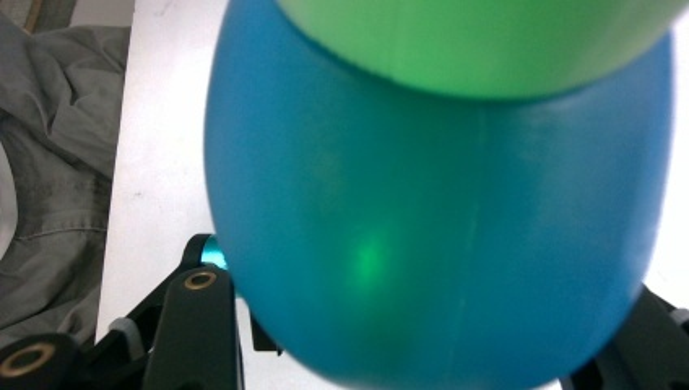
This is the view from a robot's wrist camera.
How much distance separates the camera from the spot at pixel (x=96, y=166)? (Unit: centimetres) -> 29 centimetres
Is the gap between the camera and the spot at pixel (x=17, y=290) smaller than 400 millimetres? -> Yes
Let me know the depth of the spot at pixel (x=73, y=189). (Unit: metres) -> 0.28 metres
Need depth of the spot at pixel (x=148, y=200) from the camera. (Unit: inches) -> 8 inches
